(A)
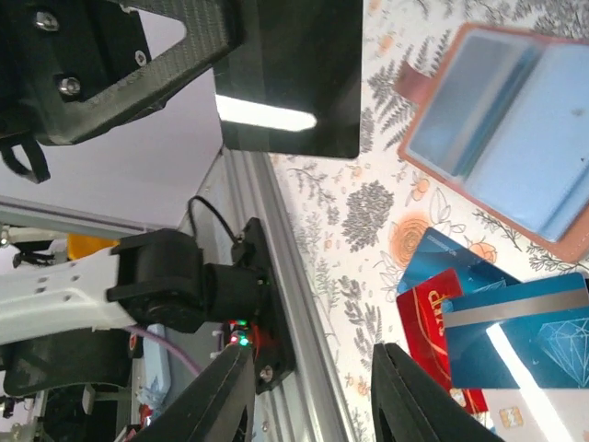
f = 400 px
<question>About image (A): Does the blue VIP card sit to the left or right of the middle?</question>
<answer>right</answer>
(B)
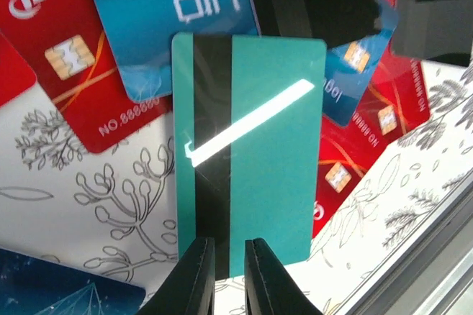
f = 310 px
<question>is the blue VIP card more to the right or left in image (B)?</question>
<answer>left</answer>
